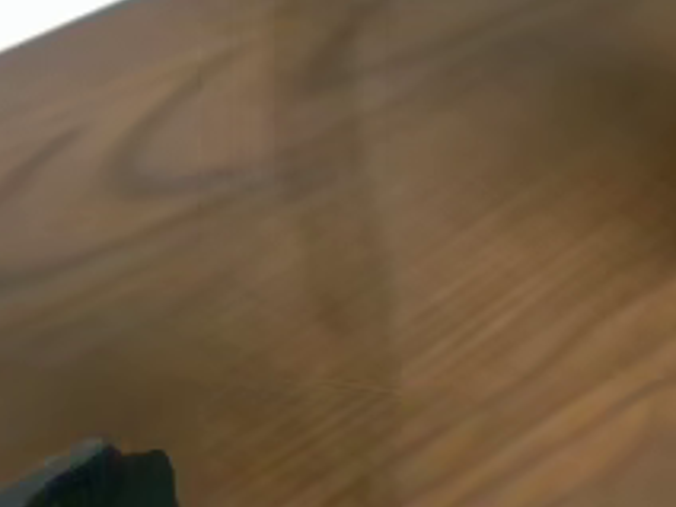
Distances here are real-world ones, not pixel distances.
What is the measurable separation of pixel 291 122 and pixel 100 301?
12.3 centimetres

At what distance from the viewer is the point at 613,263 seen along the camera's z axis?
48.1 cm

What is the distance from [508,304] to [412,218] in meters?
0.06

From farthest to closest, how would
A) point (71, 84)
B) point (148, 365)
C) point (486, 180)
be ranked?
point (71, 84) > point (486, 180) > point (148, 365)

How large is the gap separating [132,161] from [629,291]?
242mm

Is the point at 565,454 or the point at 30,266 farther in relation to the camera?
the point at 30,266

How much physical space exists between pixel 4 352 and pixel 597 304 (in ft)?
0.82

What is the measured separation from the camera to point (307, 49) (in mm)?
563

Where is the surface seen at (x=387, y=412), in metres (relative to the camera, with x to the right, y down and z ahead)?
(0.022, 0.066, 0.450)

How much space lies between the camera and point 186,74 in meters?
0.56

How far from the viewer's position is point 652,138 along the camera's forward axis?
20.43 inches

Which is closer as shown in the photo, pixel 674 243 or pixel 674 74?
pixel 674 243

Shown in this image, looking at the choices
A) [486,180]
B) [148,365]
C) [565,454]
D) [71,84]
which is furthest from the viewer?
[71,84]

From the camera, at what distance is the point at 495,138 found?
524 millimetres

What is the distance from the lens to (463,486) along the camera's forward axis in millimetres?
431

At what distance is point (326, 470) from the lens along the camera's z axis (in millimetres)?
439

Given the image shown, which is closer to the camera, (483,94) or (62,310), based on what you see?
(62,310)

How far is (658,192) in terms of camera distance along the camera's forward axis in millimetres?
501

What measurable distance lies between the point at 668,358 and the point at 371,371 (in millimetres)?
130

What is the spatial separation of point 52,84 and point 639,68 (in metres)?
0.30

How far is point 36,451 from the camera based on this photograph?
1.488 feet

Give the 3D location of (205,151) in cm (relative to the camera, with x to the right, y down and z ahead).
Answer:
(-6.0, -5.0, 52.9)

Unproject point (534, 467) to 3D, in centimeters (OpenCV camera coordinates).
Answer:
(8.1, 8.8, 43.3)
